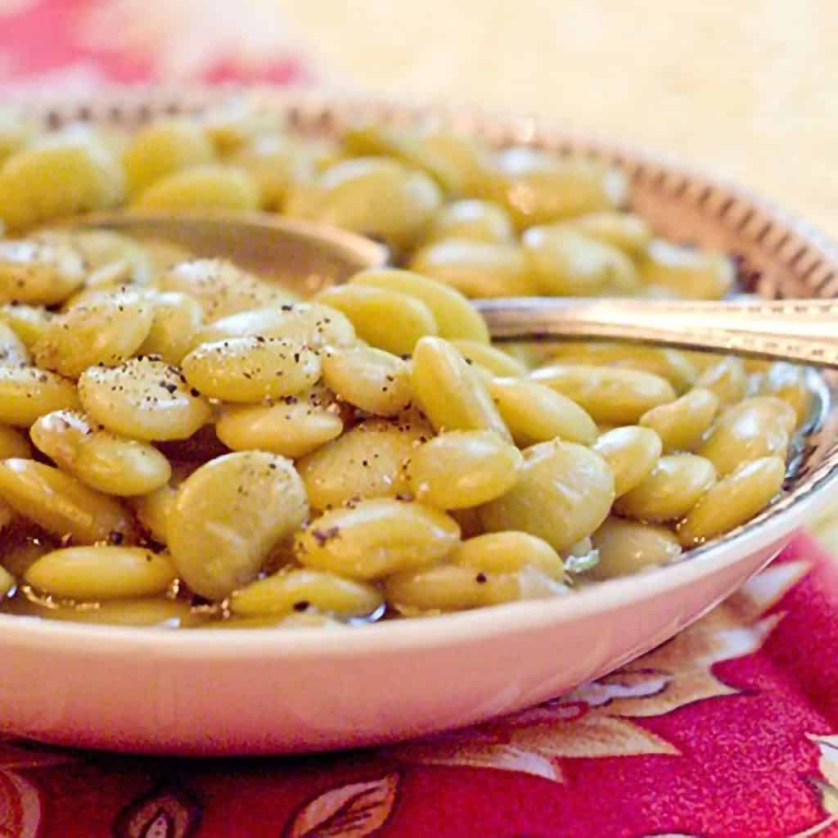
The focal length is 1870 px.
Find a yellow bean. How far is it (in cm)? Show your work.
Position in the image: (376, 538)
Edge pixels: (294, 547), (458, 530)
Span in pixels = sqrt((458 - 294)^2 + (547 - 530)^2) = 165 px
Actual span ≈ 2.2 cm
Depth = focal length * actual span / span in pixels = 1870 * 2.2 / 165 = 24.9 cm
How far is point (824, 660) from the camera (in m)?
0.282
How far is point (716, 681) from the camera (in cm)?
27.9
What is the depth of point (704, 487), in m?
0.278
